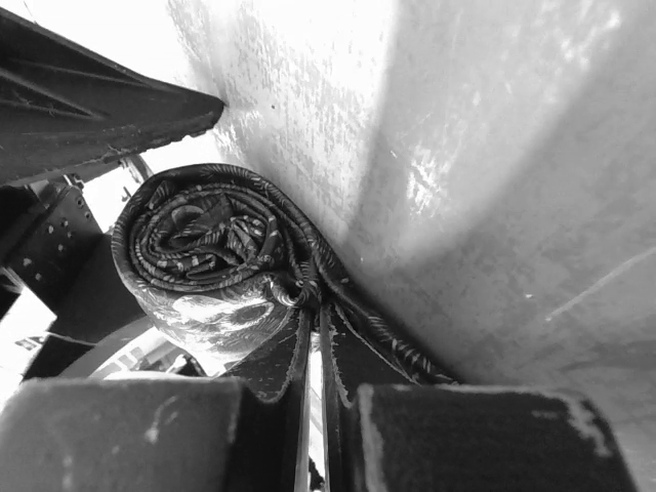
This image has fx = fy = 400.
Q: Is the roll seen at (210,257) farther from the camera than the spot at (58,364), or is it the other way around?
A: the spot at (58,364)
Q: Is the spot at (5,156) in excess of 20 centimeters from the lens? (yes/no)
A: no
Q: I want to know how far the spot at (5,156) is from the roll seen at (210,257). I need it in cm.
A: about 6.1 centimeters
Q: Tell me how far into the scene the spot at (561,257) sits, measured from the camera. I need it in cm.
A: about 5.9 centimeters
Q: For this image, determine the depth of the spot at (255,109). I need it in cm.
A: about 12.0 centimeters
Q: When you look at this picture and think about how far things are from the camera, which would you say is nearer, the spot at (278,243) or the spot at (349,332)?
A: the spot at (349,332)
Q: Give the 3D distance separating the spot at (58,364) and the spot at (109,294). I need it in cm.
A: about 3.6 centimeters
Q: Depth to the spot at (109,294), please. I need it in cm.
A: about 19.0 centimeters
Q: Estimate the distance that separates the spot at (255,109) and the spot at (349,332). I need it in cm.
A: about 7.1 centimeters
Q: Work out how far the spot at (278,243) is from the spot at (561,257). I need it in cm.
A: about 8.5 centimeters
